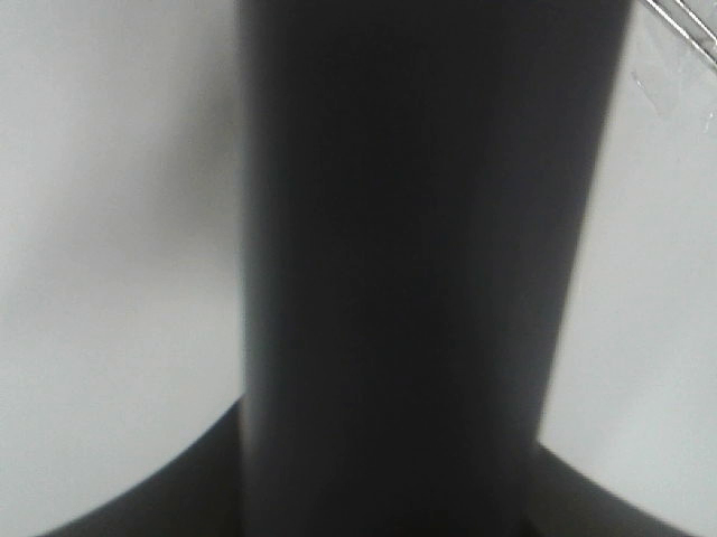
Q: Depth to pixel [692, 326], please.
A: 29.9 centimetres
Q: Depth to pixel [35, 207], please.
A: 14.5 centimetres
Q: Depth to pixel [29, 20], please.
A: 13.2 centimetres
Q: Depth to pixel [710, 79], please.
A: 23.8 centimetres
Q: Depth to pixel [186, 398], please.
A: 18.3 centimetres
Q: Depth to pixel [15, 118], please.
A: 13.7 centimetres
